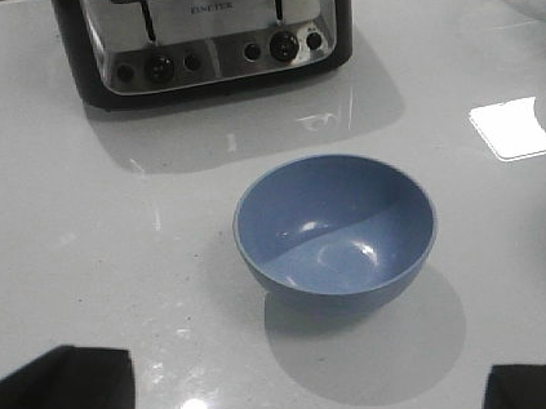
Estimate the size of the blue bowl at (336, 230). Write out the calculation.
Physical size ~ 13.1 cm
Opposite edges: (235, 234), (434, 234)
Apparent size = 434 - 235 = 199 px
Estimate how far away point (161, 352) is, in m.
0.418
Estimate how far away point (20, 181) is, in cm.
54.8
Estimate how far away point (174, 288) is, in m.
0.458
